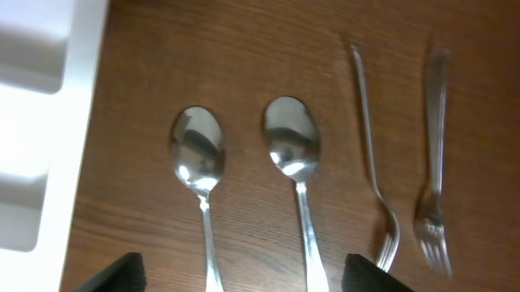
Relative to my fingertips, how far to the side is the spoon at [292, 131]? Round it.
Right: 4 centimeters

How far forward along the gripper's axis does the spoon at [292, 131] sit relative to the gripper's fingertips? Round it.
Roughly 15 centimeters

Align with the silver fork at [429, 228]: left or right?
Right

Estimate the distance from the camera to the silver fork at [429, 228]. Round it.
Roughly 26 centimeters

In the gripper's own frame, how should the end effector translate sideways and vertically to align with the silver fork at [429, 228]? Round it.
Right: 17 centimeters, down: 9 centimeters

